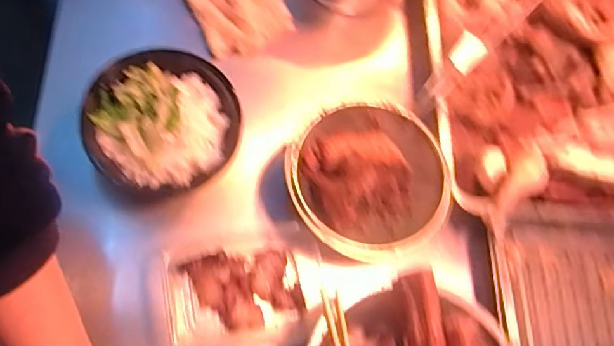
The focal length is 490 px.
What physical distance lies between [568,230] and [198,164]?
17.28 inches

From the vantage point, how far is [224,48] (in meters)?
0.627

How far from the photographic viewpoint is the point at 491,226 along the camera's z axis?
599 millimetres

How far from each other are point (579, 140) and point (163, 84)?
48.7cm

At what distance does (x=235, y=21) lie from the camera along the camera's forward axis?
0.624m

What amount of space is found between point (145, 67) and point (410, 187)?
0.332m

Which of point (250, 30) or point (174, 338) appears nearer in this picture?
point (174, 338)

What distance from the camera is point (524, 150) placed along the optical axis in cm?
63.8

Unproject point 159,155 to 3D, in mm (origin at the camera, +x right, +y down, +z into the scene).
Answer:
(-160, -19, 510)

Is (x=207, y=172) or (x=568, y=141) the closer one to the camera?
(x=207, y=172)

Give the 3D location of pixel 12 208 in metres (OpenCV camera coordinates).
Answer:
(-0.188, 0.023, 0.289)

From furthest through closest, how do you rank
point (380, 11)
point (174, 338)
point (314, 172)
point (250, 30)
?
1. point (380, 11)
2. point (250, 30)
3. point (314, 172)
4. point (174, 338)

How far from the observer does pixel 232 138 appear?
54.2 cm

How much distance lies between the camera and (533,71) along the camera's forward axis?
0.692 metres

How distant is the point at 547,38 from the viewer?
28.10 inches

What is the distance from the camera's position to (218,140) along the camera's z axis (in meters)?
0.542

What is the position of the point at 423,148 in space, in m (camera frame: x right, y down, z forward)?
(0.131, -0.029, 0.603)

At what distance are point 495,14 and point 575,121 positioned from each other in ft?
0.532

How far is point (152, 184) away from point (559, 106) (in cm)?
54.3

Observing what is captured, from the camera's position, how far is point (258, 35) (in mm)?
640

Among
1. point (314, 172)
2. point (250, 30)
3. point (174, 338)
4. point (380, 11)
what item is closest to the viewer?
point (174, 338)

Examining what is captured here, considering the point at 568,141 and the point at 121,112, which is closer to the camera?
the point at 121,112

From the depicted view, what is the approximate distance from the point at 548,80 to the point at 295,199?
411mm
